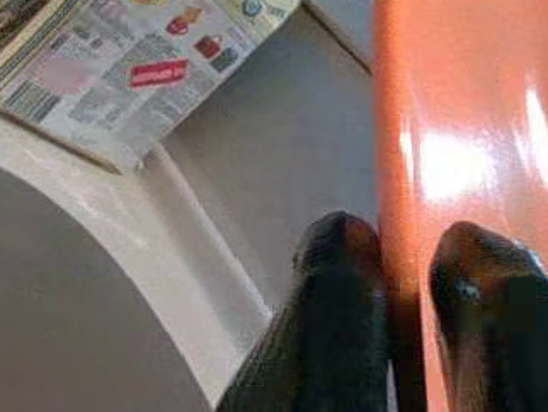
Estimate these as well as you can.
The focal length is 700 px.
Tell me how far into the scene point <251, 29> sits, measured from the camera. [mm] That's 502 millimetres.
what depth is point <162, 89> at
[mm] It's about 496 millimetres away.
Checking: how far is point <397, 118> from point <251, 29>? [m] Roughly 0.427 metres.
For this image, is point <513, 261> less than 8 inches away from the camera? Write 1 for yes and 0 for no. 1
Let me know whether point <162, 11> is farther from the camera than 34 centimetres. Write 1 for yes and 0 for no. 1
